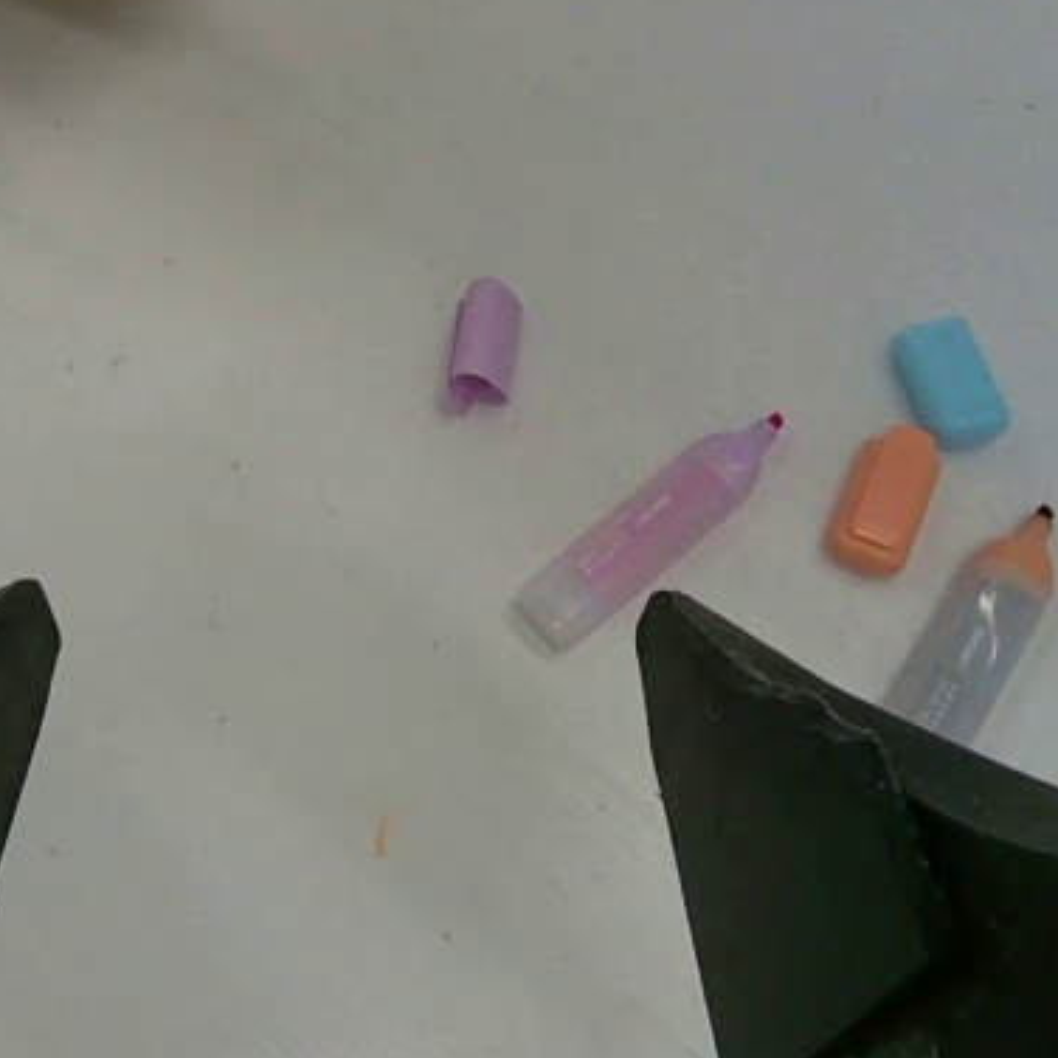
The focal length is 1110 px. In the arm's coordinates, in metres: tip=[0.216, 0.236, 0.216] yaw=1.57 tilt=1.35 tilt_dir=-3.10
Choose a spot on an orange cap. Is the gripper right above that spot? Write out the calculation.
Orange cap: at (879, 519)
Going straight down, the gripper lands at: (481, 844)
Error right in the picture: about 0.122 m
Error up in the picture: about 0.088 m
Picture right, in the arm's axes = (cos(yaw), sin(yaw)) = (cos(1.57), sin(1.57)) = (0.001, 1.000)
Picture up, in the arm's axes = (-sin(yaw), cos(yaw)) = (-1.000, 0.001)
Move = error right * picture right + error up * picture up = 0.122 * (0.001, 1.000) + 0.088 * (-1.000, 0.001) = (-0.088, 0.122) m
New position = tip + move = (0.216, 0.236) + (-0.088, 0.122) = (0.128, 0.358) m
Length of the move = sqrt((-0.088)^2 + 0.122^2) = 0.150 m
Lined up (within 0.02 m)? 0.150 >= 0.02, so no
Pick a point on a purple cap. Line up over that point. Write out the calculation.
Purple cap: at (491, 316)
Going straight down, the gripper lands at: (481, 844)
Error right in the picture: about 0.010 m
Error up in the picture: about 0.168 m
Picture right, in the arm's axes = (cos(yaw), sin(yaw)) = (cos(1.57), sin(1.57)) = (0.001, 1.000)
Picture up, in the arm's axes = (-sin(yaw), cos(yaw)) = (-1.000, 0.001)
Move = error right * picture right + error up * picture up = 0.010 * (0.001, 1.000) + 0.168 * (-1.000, 0.001) = (-0.168, 0.010) m
New position = tip + move = (0.216, 0.236) + (-0.168, 0.010) = (0.048, 0.246) m
Length of the move = sqrt((-0.168)^2 + 0.010^2) = 0.168 m
Lined up before the move (within 0.02 m)? 0.168 >= 0.02, so no
